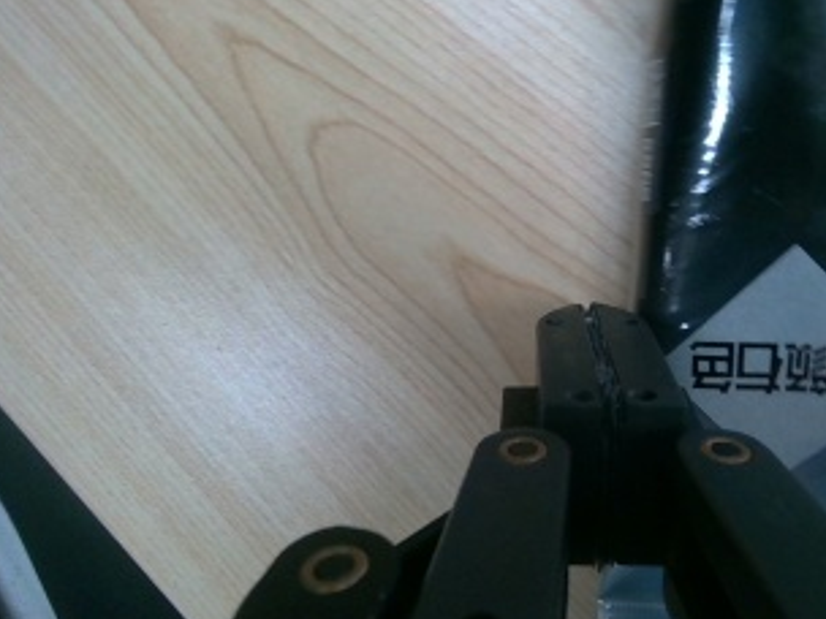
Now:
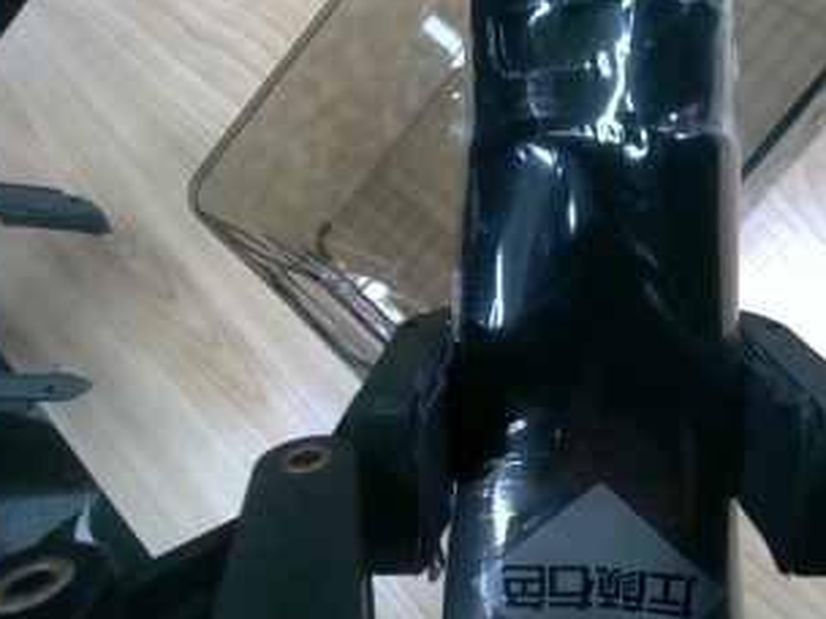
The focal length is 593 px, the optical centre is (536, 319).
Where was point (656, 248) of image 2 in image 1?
moved
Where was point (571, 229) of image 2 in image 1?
moved
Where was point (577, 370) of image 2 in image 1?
moved
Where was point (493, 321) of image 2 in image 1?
moved
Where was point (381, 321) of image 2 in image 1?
out of view
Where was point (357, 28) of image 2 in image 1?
out of view
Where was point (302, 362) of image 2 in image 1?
out of view
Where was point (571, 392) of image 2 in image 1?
moved
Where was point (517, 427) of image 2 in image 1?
moved
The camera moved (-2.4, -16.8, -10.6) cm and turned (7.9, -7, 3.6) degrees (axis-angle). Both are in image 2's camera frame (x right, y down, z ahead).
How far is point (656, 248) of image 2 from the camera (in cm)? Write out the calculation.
Same point in image 1: it moved, so can't triangulate
Depth: about 7.5 cm
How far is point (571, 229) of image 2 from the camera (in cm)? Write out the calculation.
Same point in image 1: it moved, so can't triangulate
Depth: about 7.5 cm
